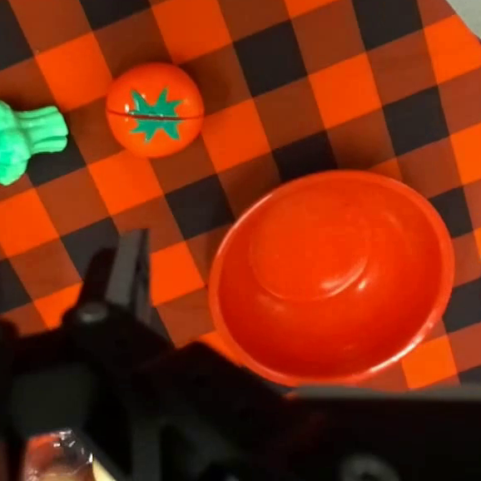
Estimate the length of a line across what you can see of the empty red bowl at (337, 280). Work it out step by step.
True span ≈ 15.9 cm
Edge pixels: (209, 277), (453, 277)
Apparent span = 453 − 209 = 244 px
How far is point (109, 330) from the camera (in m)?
0.111
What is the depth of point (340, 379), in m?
0.423
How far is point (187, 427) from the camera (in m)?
0.086
